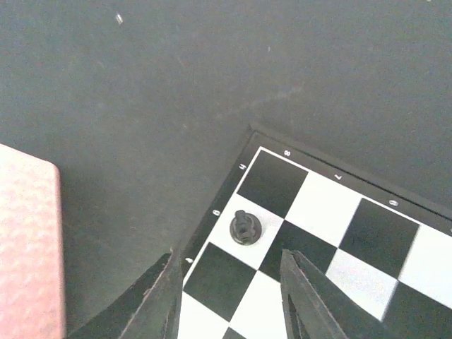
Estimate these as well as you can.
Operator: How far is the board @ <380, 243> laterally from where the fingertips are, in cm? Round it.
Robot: right 8cm
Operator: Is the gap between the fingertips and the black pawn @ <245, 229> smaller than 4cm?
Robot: nope
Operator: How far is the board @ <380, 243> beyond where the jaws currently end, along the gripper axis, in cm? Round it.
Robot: 4cm
